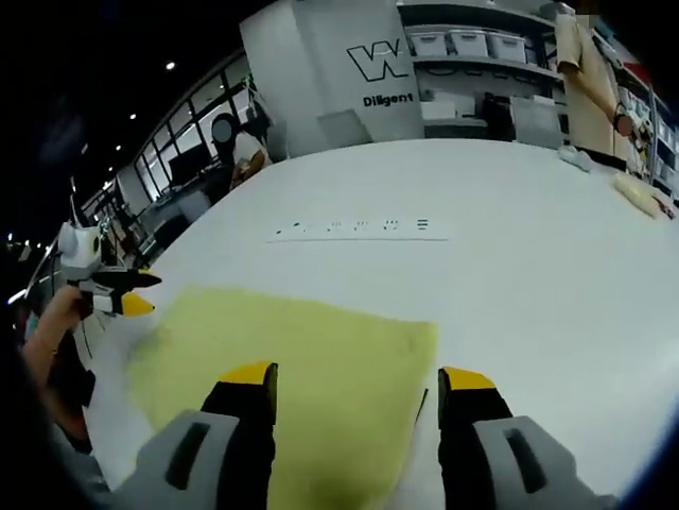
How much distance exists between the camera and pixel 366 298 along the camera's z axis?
0.21 metres

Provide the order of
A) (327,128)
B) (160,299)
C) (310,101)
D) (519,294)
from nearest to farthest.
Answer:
(519,294) < (160,299) < (327,128) < (310,101)

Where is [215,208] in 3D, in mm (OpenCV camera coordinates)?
(-459, -194, 635)

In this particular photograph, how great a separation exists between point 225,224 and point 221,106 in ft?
12.22

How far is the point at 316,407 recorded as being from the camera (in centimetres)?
13.8

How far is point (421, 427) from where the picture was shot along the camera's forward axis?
0.12m

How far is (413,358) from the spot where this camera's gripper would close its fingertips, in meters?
0.04

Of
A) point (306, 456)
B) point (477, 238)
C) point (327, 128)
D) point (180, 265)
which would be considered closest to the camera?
point (306, 456)

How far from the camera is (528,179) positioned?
0.33 m

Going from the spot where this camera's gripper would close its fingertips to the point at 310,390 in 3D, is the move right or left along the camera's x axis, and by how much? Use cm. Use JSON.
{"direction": "left", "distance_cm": 4.3}

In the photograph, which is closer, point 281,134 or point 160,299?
point 160,299

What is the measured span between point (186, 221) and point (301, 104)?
1.72 m

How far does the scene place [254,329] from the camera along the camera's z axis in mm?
209

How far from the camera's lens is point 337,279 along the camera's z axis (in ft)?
0.79

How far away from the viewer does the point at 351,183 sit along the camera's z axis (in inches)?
17.97

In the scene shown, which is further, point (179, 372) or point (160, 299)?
point (160, 299)

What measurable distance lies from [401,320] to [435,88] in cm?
239.1

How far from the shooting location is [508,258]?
0.667ft

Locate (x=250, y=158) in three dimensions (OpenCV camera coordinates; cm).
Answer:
(-86.2, -91.6, 160.6)

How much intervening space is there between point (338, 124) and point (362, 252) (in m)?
1.75

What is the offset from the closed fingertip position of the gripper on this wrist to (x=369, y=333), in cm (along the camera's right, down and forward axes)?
(0.3, 0.0, 5.3)

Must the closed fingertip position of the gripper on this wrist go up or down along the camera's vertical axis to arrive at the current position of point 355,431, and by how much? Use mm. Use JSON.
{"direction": "down", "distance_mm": 53}

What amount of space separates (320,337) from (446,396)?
0.13m

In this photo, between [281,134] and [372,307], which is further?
[281,134]

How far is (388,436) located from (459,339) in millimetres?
92

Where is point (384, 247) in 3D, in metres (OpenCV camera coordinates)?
(0.039, -0.023, 0.266)

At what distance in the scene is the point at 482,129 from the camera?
1332mm
